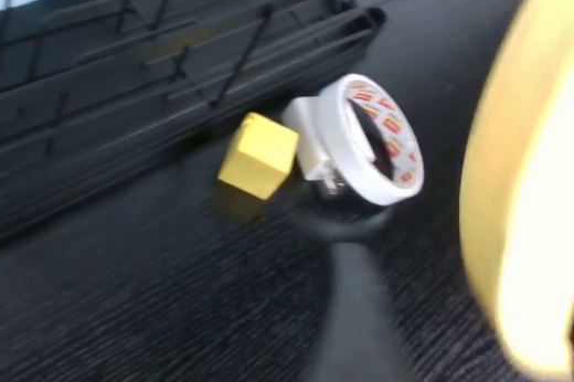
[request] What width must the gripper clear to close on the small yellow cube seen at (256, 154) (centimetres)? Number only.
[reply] 4.3
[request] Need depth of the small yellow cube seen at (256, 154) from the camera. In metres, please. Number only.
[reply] 0.429
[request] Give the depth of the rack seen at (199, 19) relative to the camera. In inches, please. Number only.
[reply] 21.2
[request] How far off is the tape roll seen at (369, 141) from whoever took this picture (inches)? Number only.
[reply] 20.1
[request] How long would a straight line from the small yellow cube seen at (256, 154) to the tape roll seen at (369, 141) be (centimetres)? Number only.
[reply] 12.2
